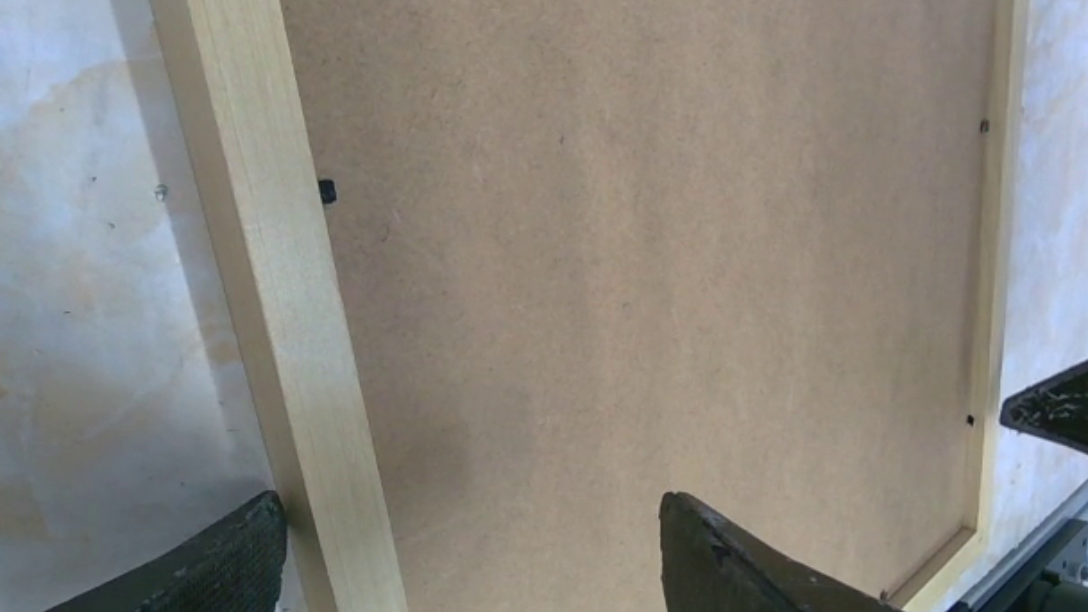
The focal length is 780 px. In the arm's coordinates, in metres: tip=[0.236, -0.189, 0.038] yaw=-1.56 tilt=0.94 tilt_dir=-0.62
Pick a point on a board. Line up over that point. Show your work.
Board: pixel (650, 253)
Where the gripper would land: (411, 491)
Offset right in the image ≈ 0.075 m
Offset up in the image ≈ 0.052 m
Image right, in the arm's axes = (cos(yaw), sin(yaw)) = (cos(-1.56), sin(-1.56)) = (0.011, -1.000)
Image up, in the arm's axes = (-sin(yaw), cos(yaw)) = (1.000, 0.011)
Move = offset right * image right + offset up * image up = 0.075 * (0.011, -1.000) + 0.052 * (1.000, 0.011) = (0.053, -0.074) m
Target = tip + move = (0.236, -0.189) + (0.053, -0.074) = (0.289, -0.263) m
Distance to move = sqrt(0.053^2 + (-0.074)^2) = 0.091 m
Lined up to begin with (within 0.02 m)? 0.091 >= 0.02, so no
